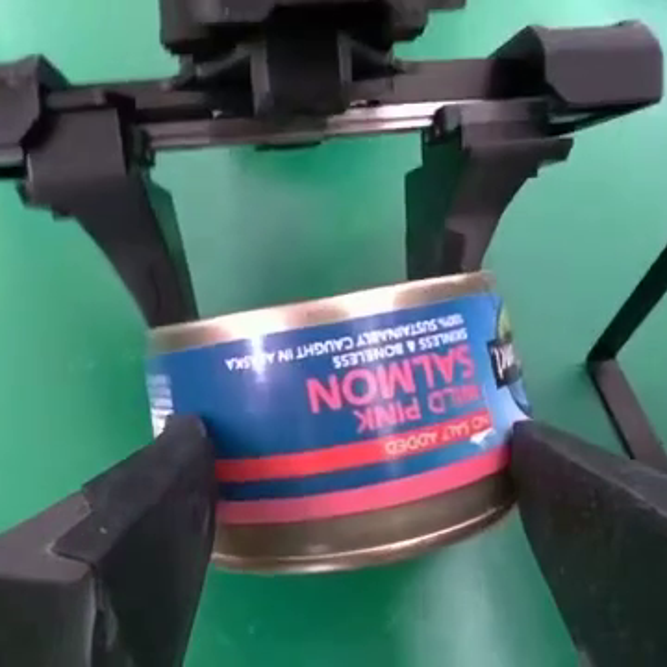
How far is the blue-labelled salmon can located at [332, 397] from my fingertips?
Measured at the fingertips, my distance to the blue-labelled salmon can located at [332, 397] is 19 millimeters.
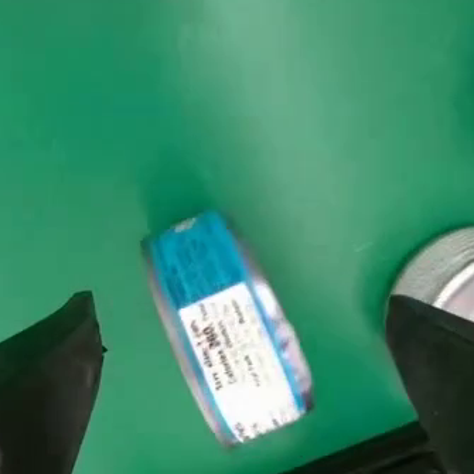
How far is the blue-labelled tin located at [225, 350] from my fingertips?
Measured at the fingertips, my distance to the blue-labelled tin located at [225, 350] is 35 millimeters.
